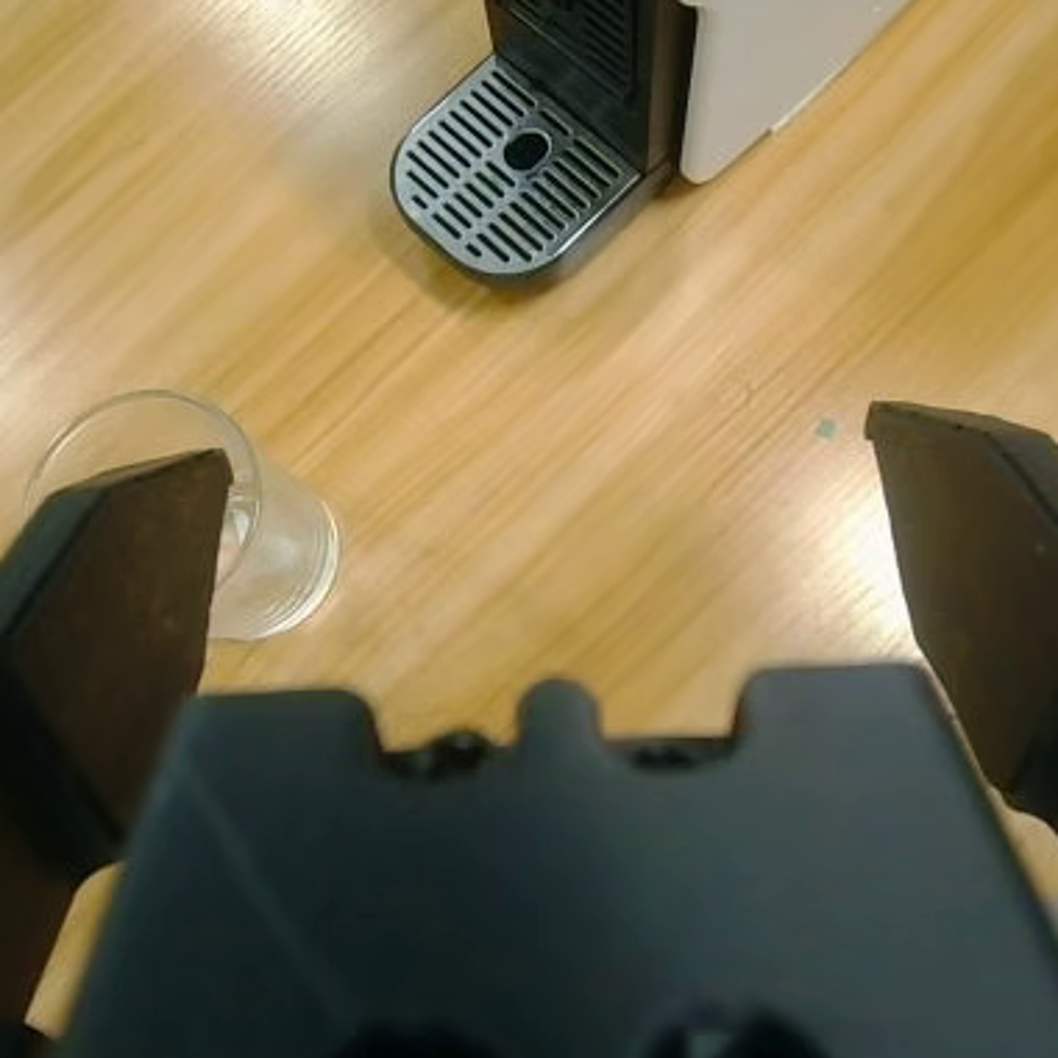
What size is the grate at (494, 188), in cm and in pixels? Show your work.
Physical span ≈ 7.4 cm
Opposite edges: (441, 247), (566, 112)
Span in the image = √((566 − 441)² + (247 − 112)²) = 184 px
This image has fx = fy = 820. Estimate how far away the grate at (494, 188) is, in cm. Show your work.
Distance = focal length × physical span / span in the image = 820 × 7.4 / 184 = 33.0 cm
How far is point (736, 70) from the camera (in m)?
0.28
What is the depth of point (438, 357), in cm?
33.6
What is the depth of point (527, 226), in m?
0.32
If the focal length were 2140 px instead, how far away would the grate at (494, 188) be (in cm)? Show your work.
Distance = focal length × physical span / span in the image = 2140 × 7.4 / 184 = 86.1 cm
